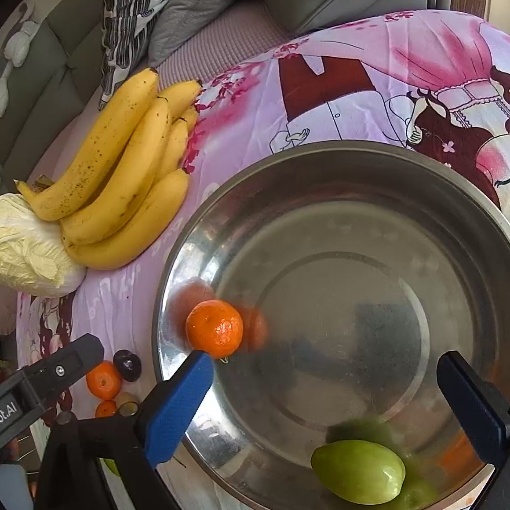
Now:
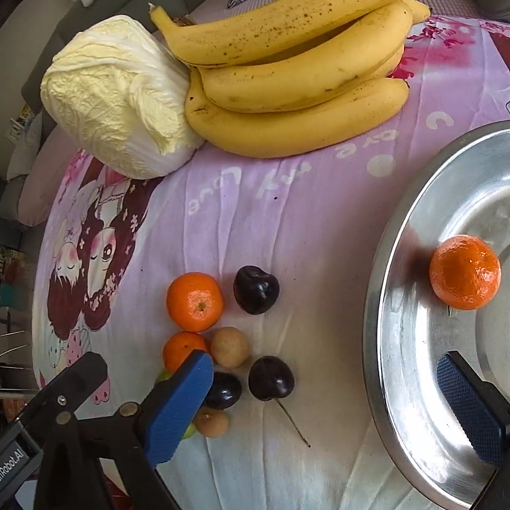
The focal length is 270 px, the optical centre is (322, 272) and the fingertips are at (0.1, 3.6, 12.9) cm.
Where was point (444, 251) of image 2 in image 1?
[187, 320]
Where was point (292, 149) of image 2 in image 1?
[128, 257]
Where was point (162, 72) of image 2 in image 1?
[39, 229]
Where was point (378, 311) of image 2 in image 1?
[162, 370]
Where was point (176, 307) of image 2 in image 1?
[92, 386]
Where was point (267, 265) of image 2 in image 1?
[132, 346]
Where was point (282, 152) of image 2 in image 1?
[124, 261]
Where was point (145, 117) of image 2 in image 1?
[36, 270]
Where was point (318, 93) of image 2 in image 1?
[118, 219]
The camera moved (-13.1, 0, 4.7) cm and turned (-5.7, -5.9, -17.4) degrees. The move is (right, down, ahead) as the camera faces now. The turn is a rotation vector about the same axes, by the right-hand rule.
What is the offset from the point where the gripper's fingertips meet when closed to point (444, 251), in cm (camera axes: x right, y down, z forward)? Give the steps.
In image 1: (187, 320)
Lens distortion: too large to triangulate
Estimated depth: about 12.1 cm
Right of the camera: about 5.9 cm
Down from the camera: about -1.0 cm
From the fingertips = (right, down, depth) - fingertips = (5.9, -1.0, 12.1) - (0.1, 3.6, 12.9) = (5.8, -4.6, -0.8) cm
Would the fingertips close on that exact spot? no
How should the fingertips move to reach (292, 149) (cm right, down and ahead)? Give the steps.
In image 1: (128, 257)
Lens distortion: too large to triangulate
Estimated depth: about 18.0 cm
Right of the camera: about -2.2 cm
Down from the camera: about -8.9 cm
From the fingertips = (right, down, depth) - fingertips = (-2.2, -8.9, 18.0) - (0.1, 3.6, 12.9) = (-2.3, -12.5, 5.1) cm
Would the fingertips close on that exact spot? no
